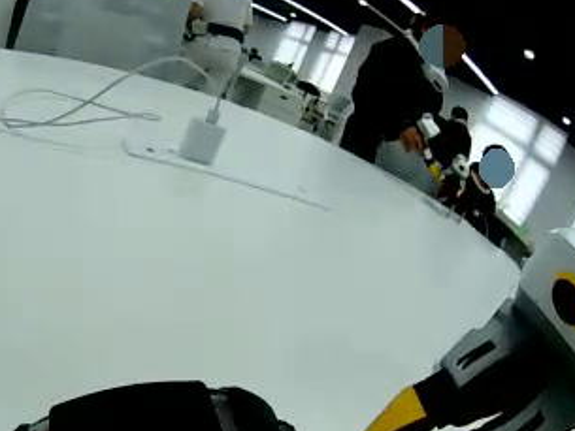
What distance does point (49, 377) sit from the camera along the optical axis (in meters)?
0.145

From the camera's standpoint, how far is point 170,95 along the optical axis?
0.853 metres

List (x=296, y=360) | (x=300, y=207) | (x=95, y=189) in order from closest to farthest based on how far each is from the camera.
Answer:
(x=296, y=360)
(x=95, y=189)
(x=300, y=207)

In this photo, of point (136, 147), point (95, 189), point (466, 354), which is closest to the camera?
point (466, 354)

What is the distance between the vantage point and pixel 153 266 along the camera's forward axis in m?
0.261

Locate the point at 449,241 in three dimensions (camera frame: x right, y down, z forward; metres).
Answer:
(0.426, 0.048, 0.976)

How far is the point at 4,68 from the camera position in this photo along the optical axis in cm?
56.9

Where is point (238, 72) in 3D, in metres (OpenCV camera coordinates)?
(-0.279, -0.989, 2.622)

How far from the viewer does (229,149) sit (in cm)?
62.6

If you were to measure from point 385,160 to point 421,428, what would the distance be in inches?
52.77

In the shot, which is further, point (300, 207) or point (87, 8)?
point (87, 8)

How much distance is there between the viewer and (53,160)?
329 mm

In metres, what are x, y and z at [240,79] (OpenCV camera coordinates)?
(-0.313, -1.081, 3.041)

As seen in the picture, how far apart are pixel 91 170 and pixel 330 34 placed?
20.706 feet

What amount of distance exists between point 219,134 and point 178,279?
26.4cm

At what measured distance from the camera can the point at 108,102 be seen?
0.589 meters

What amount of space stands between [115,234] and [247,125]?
2.176ft

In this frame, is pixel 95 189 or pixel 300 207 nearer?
pixel 95 189

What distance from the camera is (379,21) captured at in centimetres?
571.1

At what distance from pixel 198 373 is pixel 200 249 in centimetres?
13.2

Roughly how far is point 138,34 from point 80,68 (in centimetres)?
25.0

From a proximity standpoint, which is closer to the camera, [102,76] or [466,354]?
[466,354]

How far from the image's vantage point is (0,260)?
0.188 metres
